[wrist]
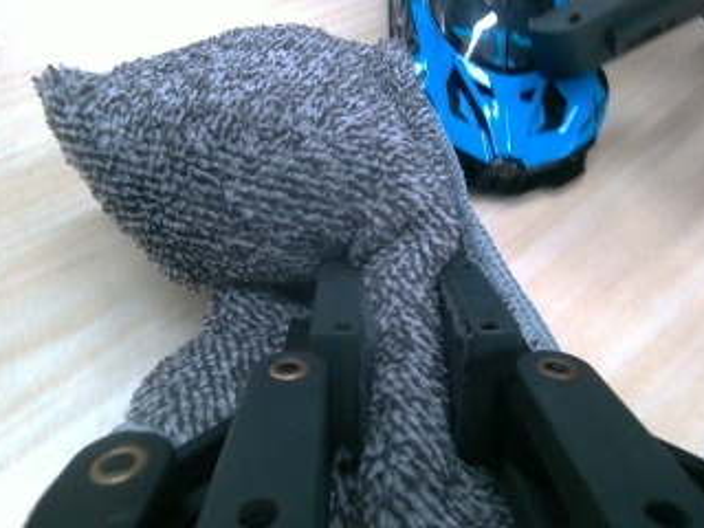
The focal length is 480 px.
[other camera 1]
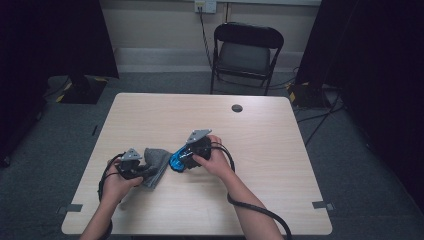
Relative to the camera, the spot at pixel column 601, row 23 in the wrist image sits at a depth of 126 millimetres.
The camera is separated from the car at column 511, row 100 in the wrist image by 143 millimetres.
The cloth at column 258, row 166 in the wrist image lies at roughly 84 millimetres from the camera.
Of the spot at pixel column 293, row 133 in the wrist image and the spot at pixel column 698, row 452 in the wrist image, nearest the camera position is the spot at pixel column 293, row 133 in the wrist image.
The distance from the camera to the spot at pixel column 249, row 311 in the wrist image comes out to 95 millimetres.
